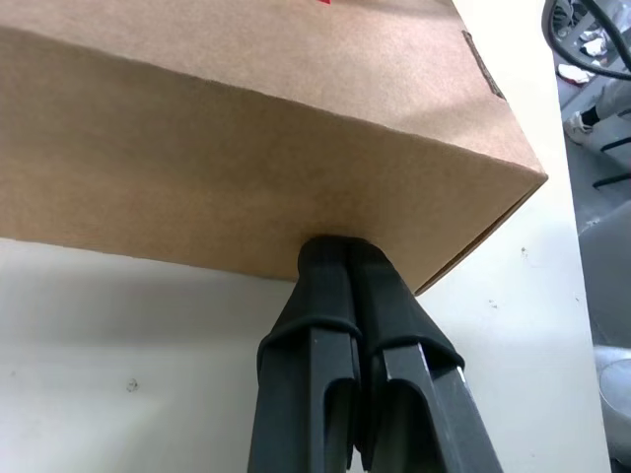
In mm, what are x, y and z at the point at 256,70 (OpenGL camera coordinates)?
(-10, 28, -64)

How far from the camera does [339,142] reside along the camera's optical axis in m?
0.069

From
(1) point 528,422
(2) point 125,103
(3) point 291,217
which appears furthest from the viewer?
(1) point 528,422

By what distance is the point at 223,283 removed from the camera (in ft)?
0.332

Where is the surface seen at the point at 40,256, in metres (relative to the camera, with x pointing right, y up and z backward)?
(-0.065, -0.004, -0.091)

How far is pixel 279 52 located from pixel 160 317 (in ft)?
0.212

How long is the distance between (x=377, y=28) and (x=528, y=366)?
11.3cm

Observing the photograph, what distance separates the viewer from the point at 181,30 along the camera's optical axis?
0.064 metres

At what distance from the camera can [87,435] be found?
7.8 cm

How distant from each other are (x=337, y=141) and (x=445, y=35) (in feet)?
0.217

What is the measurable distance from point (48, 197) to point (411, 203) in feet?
0.252

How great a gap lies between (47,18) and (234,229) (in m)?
0.049

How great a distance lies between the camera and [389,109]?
0.237ft

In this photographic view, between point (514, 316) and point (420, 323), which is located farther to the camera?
point (514, 316)

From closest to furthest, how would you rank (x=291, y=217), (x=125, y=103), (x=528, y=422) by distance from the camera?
(x=125, y=103)
(x=291, y=217)
(x=528, y=422)

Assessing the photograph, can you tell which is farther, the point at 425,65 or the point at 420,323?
the point at 425,65

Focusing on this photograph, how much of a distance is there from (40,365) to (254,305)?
0.156 ft

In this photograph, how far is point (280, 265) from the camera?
102 millimetres

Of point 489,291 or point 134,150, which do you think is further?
point 489,291

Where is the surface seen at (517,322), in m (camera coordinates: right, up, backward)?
(0.070, -0.030, -0.134)

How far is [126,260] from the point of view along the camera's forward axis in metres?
0.097

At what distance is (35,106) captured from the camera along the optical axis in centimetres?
6.1

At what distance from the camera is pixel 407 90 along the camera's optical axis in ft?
0.265
